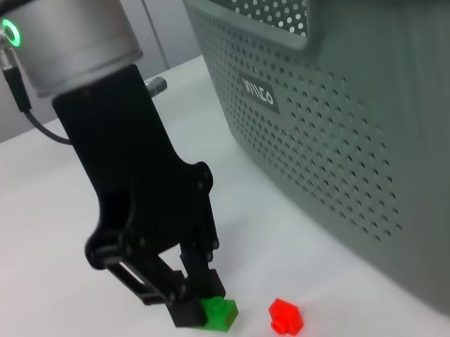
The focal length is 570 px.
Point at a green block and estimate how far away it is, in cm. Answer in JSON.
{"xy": [220, 312], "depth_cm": 33.7}
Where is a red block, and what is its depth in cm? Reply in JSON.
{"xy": [285, 316], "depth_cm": 32.8}
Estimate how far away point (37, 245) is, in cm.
48.4
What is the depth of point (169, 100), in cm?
67.1
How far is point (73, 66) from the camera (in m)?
0.28
